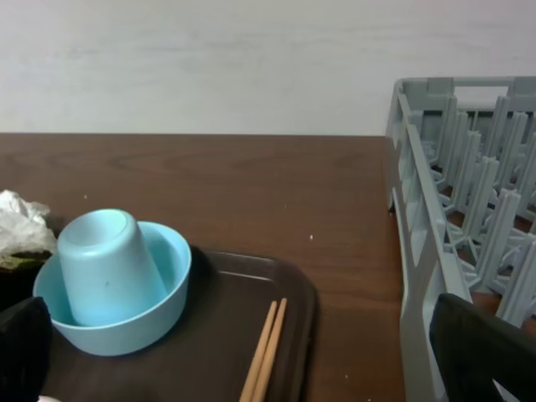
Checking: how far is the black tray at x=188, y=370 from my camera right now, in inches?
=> Depth: 10.8 inches.
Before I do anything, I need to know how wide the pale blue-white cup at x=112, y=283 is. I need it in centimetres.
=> It measures about 6.1 centimetres.
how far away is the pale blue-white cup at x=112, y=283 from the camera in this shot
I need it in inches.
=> It's 10.4 inches away.
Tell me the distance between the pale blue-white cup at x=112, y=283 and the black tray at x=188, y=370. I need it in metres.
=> The distance is about 0.082 metres.
